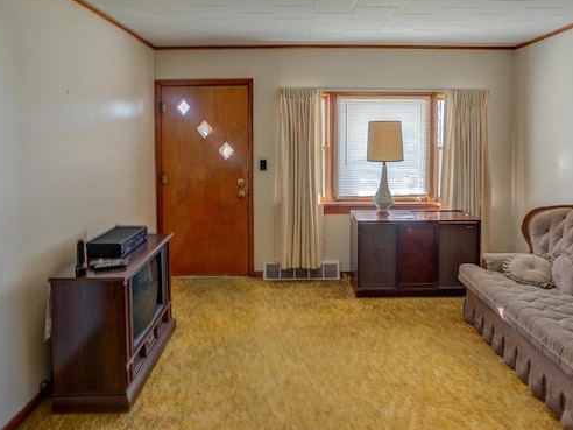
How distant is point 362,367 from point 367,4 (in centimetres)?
246

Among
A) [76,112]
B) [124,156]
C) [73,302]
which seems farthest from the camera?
[124,156]

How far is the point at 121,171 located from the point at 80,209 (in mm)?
838

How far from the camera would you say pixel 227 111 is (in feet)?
16.0

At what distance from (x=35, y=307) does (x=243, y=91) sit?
294cm

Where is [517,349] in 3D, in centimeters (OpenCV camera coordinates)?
(139, 81, 285)

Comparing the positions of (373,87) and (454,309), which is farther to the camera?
(373,87)

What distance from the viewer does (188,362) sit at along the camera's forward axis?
3.14 m

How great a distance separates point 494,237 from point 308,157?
2135mm

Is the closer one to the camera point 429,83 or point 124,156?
point 124,156

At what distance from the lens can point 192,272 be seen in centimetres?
507

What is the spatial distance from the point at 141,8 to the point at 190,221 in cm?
221

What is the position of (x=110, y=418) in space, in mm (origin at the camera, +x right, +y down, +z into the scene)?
(-910, 1052, 2527)

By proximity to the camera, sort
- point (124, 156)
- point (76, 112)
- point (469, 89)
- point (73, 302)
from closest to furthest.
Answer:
1. point (73, 302)
2. point (76, 112)
3. point (124, 156)
4. point (469, 89)

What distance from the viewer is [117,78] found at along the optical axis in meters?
3.84

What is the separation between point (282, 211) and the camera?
16.0 ft

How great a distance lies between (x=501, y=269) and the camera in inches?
143

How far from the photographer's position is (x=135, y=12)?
3.50m

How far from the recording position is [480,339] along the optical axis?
3390 millimetres

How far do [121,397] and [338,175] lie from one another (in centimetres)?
310

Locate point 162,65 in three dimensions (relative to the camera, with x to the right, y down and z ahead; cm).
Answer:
(-125, -151, 484)

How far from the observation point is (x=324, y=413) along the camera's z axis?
2.53m

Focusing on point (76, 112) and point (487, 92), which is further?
point (487, 92)
